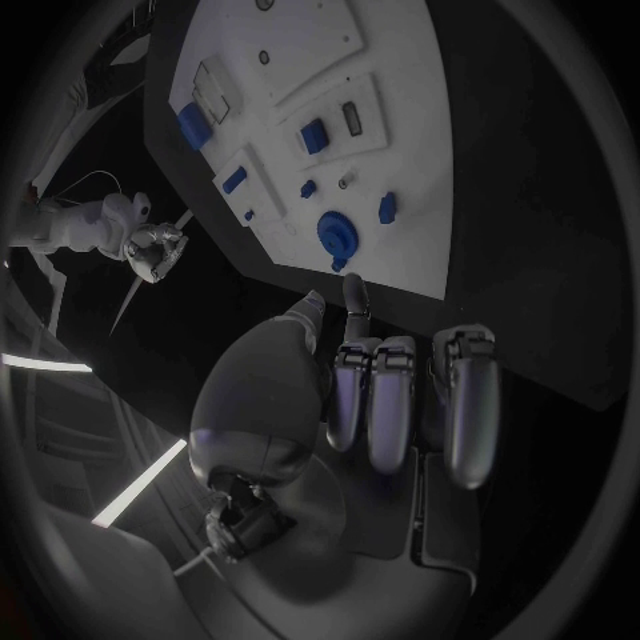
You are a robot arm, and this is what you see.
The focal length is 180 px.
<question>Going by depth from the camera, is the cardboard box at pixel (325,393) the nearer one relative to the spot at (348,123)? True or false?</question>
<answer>I don't see any cardboard box in this image.</answer>
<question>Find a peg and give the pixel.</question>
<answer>(336,236)</answer>
